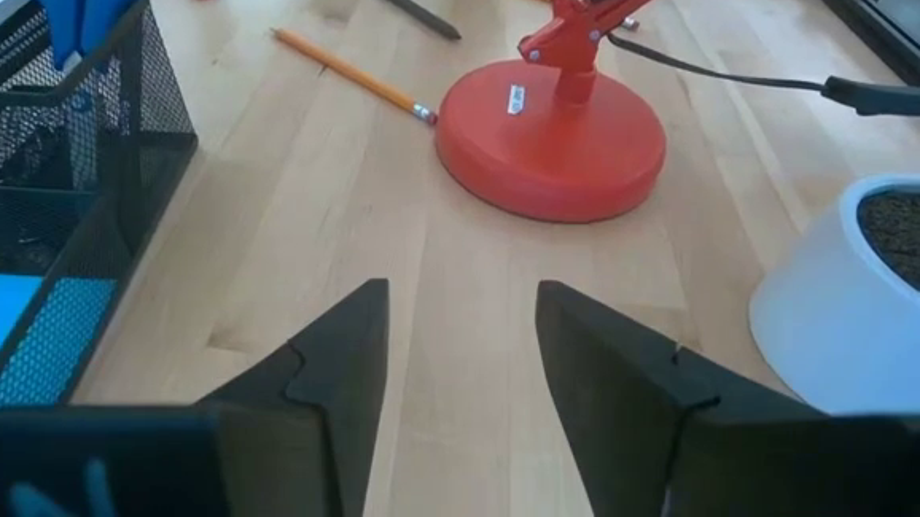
remaining stroke from the jaw tips to the orange pencil @ (387, 93):
0.30 m
closest to fingertips between the organizer @ (51, 180) and the white pot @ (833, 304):
the white pot
claw alignment to the orange pencil @ (387, 93):
0.03 m left, 0.02 m up
